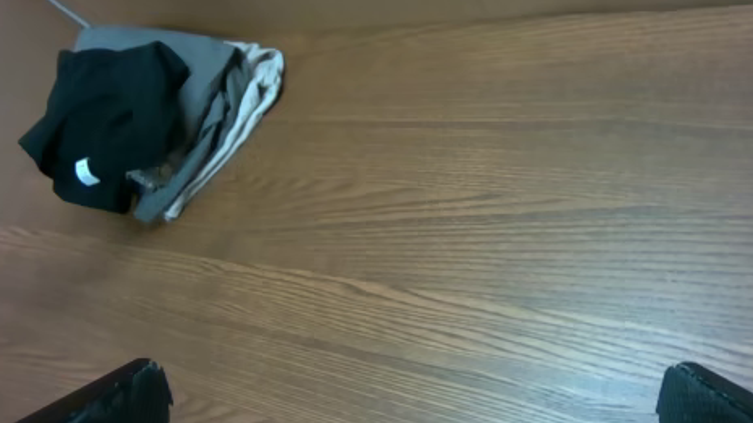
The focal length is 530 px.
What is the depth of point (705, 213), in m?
0.502
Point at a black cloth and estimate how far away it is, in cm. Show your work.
Position in the image: (110, 123)
Endpoints: (73, 201), (145, 45)
Apparent span = sqrt((145 - 73)**2 + (201 - 45)**2) = 172 px
Real span ~ 23.5 cm
Depth = focal length * real span / apparent span = 530 * 23.5 / 172 = 72.4 cm
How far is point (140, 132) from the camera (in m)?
0.647
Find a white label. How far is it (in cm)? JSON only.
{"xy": [88, 180], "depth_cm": 68.1}
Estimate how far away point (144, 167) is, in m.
0.666
